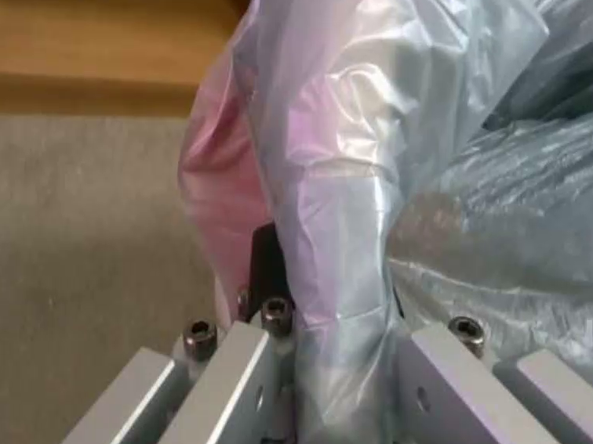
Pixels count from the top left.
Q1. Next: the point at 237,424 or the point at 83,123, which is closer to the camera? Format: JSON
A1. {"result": "point at 237,424"}

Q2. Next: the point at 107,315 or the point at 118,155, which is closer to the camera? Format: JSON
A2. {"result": "point at 107,315"}

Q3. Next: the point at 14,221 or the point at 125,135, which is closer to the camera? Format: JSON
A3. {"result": "point at 14,221"}

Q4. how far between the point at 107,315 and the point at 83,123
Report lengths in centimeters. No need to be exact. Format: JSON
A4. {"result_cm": 19}

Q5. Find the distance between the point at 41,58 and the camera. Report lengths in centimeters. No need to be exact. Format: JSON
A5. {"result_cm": 40}

